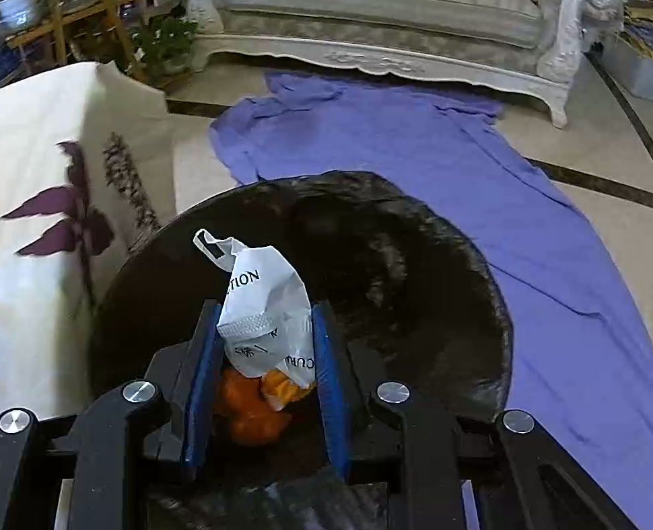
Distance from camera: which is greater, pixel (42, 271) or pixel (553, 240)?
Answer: The more distant is pixel (553, 240).
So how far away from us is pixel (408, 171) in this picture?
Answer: 1.217 meters or so.
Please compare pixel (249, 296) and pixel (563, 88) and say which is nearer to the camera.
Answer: Pixel (249, 296) is nearer.
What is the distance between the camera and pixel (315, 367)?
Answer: That's 0.102 meters.
